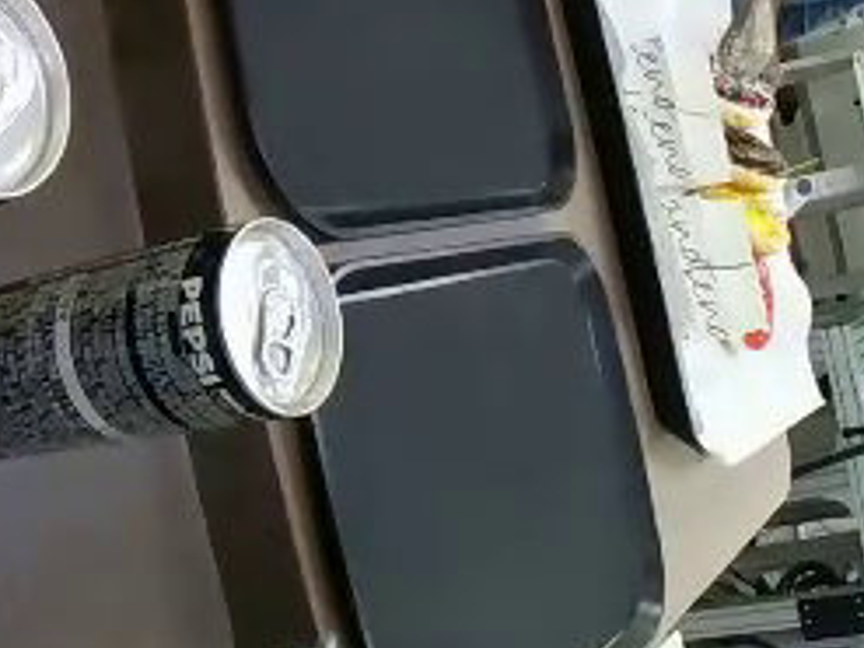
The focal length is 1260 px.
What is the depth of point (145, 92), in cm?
43.3
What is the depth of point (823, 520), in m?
2.416
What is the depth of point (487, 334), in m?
0.664
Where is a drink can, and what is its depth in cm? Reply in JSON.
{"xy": [197, 334], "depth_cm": 29.5}
